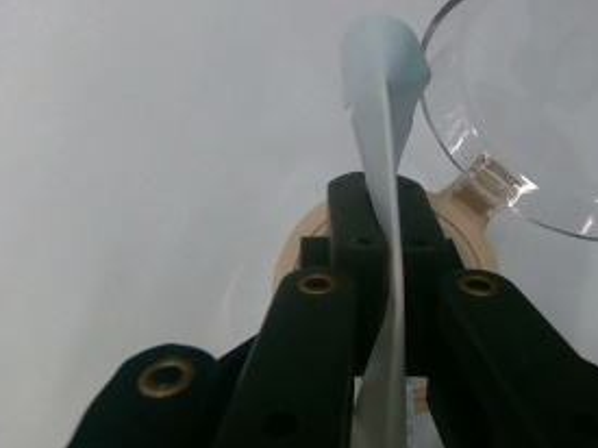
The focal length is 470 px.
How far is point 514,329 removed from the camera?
0.218 feet

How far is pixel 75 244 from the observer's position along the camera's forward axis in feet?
0.889

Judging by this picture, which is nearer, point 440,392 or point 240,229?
point 440,392

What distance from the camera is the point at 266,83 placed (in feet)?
0.920

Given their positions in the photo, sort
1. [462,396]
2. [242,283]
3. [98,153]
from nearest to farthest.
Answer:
[462,396] < [242,283] < [98,153]

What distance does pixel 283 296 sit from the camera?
7.7 centimetres

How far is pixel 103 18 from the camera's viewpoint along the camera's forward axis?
298mm

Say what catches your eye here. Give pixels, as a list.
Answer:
- pouch (379,83)

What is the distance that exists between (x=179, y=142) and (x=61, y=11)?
0.115 m

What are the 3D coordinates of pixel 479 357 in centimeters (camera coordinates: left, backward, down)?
(-2.5, -6.3, 1.8)

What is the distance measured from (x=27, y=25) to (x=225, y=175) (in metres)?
0.158

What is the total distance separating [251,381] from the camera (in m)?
0.059

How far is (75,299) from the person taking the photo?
0.265 m

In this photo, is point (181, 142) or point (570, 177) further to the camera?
point (181, 142)

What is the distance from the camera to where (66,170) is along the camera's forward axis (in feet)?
0.919

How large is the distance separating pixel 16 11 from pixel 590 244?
36.7cm

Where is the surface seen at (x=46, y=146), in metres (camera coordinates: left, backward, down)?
(0.144, -0.284, -0.045)

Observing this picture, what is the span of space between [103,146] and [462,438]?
10.37 inches
